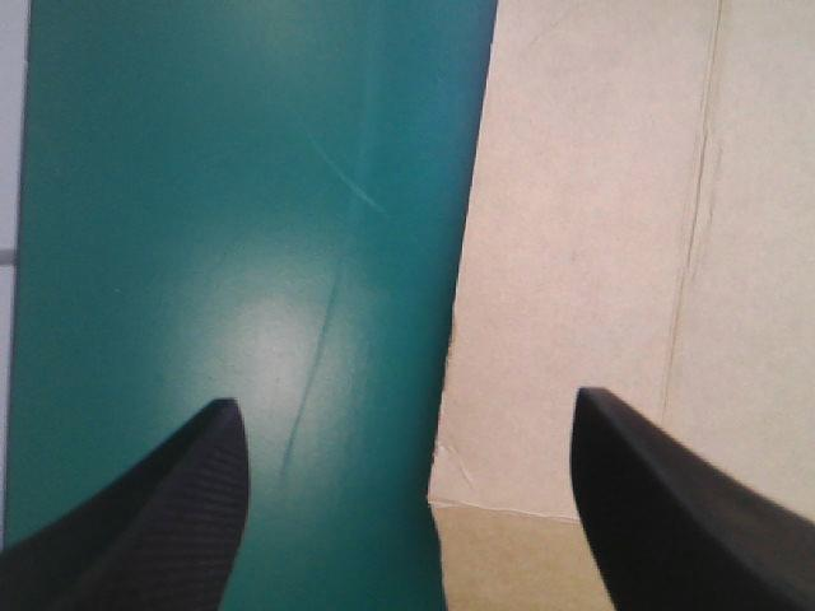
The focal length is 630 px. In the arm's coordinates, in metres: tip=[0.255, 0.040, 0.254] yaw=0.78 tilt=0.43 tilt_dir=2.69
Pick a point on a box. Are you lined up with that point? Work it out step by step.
Box: at (586, 255)
Going straight down, the gripper lands at: (461, 353)
Offset right in the image ≈ 0.058 m
Offset up in the image ≈ 0.045 m
Image right, in the arm's axes = (cos(yaw), sin(yaw)) = (cos(0.78), sin(0.78)) = (0.711, 0.703)
Image up, in the arm's axes = (-sin(yaw), cos(yaw)) = (-0.703, 0.711)
Move = offset right × image right + offset up × image up = 0.058 × (0.711, 0.703) + 0.045 × (-0.703, 0.711) = (0.010, 0.073) m
New position = tip + move = (0.255, 0.040) + (0.010, 0.073) = (0.265, 0.113) m
Distance to move = √(0.010² + 0.073²) = 0.074 m
Lined up (within 0.02 m)? 0.074 ≥ 0.02, so no
